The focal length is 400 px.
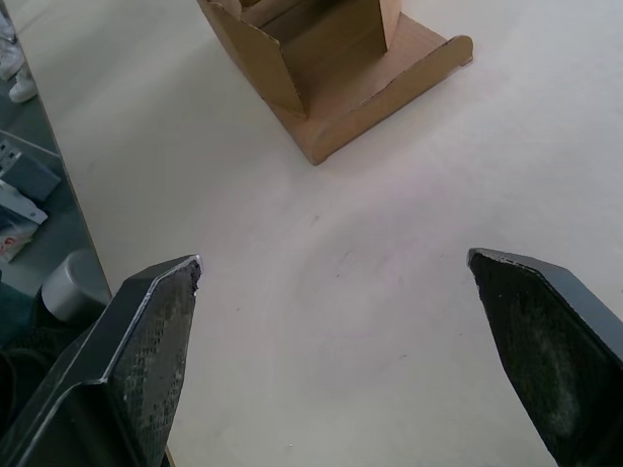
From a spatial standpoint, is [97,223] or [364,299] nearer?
[364,299]

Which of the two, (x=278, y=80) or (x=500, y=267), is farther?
(x=278, y=80)

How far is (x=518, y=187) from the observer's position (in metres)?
0.156

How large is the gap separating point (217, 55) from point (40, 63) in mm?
177

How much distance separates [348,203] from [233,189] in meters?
0.064

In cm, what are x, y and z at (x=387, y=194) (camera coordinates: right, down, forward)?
(3.4, -1.7, 17.5)

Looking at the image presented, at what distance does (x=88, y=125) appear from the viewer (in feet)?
0.900

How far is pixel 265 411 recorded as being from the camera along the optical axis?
0.152 m

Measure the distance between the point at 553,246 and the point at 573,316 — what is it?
88 millimetres

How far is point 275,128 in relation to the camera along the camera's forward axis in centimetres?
21.4

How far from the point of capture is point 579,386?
2.54 inches

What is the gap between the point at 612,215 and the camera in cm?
14.0

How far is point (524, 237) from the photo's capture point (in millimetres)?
146

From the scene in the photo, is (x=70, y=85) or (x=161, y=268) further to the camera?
(x=70, y=85)

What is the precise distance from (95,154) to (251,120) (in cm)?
11.5

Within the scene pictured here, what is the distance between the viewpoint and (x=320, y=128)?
0.198 metres

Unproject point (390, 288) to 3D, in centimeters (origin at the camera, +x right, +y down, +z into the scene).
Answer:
(3.1, 2.2, 15.6)

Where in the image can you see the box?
(320, 65)
